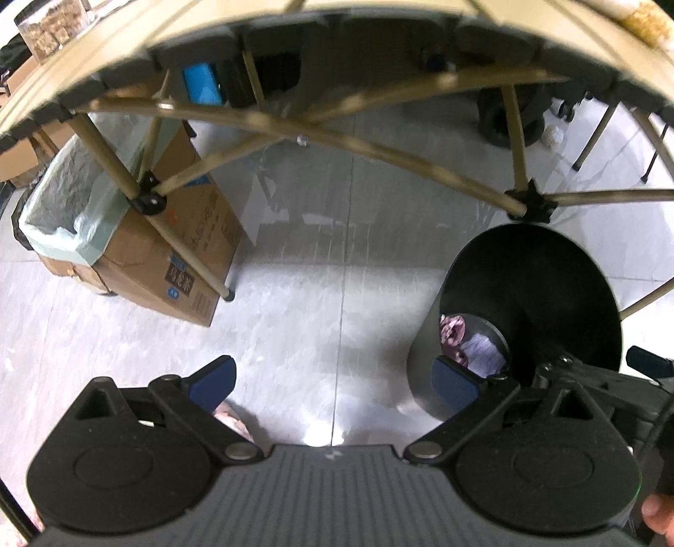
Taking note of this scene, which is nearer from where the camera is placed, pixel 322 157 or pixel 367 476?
pixel 367 476

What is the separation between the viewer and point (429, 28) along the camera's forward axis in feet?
0.204

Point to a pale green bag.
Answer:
[63,219]

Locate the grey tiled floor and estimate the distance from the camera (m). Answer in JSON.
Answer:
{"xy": [294, 328], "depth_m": 0.540}

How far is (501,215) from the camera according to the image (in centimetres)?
59.4

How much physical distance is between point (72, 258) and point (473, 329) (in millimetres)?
588

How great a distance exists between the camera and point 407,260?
1.876 feet

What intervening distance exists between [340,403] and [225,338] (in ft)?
0.774

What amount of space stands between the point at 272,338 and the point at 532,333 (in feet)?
1.390

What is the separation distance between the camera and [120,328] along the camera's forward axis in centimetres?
56.5

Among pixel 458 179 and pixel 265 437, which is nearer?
pixel 458 179

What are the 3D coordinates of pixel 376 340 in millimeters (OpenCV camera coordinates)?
(70, 99, 521)

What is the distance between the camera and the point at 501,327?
467 millimetres

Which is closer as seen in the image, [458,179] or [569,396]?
[569,396]

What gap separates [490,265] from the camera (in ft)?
1.124

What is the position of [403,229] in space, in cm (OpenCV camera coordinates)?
(13.4, -10.1, 59.6)

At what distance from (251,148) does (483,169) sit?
23.86 inches

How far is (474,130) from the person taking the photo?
0.693 metres

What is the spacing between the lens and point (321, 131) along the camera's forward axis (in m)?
0.194
